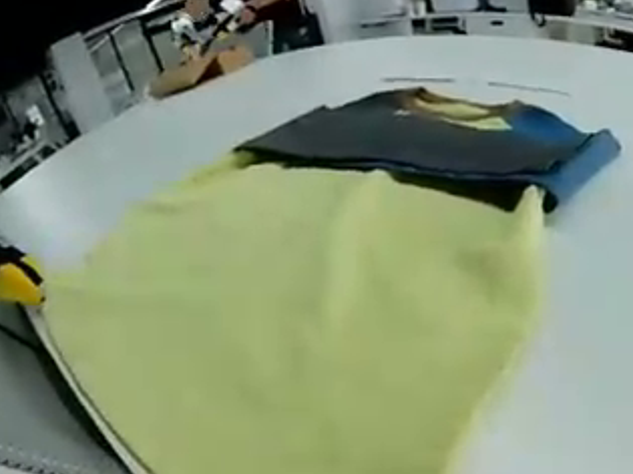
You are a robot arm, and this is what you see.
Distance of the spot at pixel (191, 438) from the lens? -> 151 millimetres.
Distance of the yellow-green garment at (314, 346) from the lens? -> 178 millimetres.
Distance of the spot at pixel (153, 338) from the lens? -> 217 millimetres.
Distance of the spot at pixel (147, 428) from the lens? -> 162 millimetres.
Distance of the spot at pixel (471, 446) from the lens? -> 120 millimetres.
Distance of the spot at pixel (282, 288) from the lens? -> 219 millimetres.
